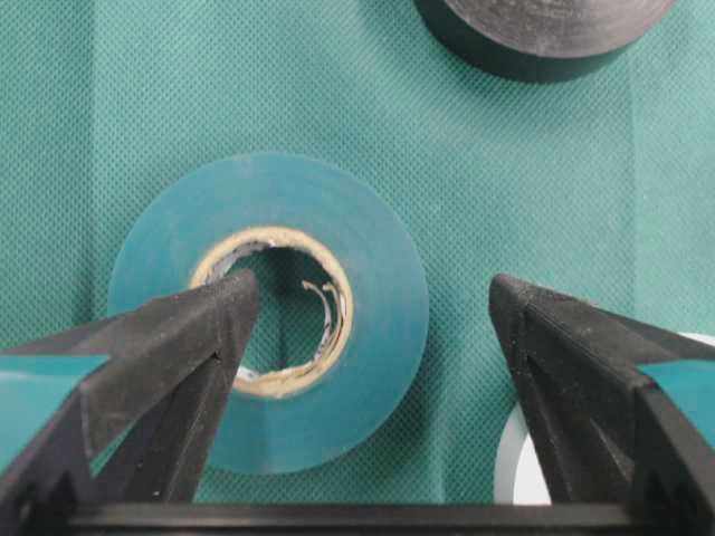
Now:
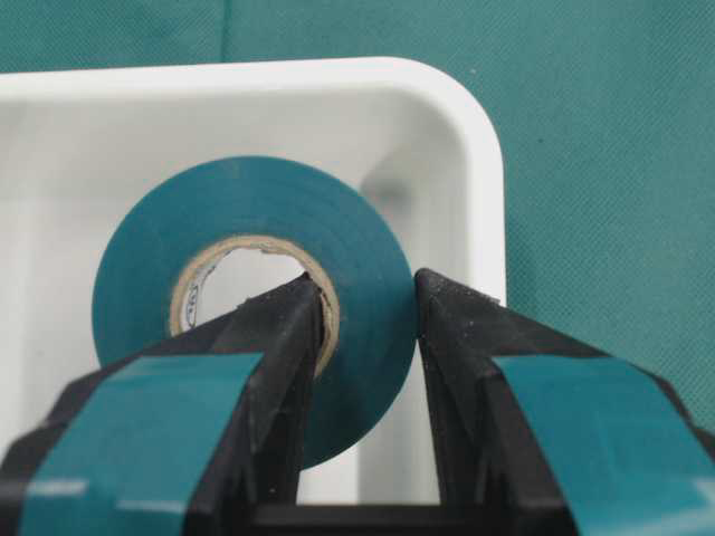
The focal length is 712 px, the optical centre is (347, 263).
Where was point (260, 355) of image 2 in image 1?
on the gripper
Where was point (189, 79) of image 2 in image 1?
out of view
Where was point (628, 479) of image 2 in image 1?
moved
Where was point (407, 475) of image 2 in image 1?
out of view
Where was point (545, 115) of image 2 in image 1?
out of view
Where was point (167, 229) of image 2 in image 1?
moved
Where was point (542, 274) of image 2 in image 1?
out of view
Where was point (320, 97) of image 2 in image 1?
out of view
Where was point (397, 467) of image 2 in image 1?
out of view
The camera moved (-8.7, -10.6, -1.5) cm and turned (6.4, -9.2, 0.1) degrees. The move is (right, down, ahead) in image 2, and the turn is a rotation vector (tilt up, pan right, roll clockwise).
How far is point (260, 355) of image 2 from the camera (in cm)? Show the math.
Match in image 1: it moves with the camera, so can't triangulate
Depth ≈ 10.9 cm
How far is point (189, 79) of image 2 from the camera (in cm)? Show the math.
Match in image 1: out of view, so can't triangulate
Depth ≈ 18.5 cm
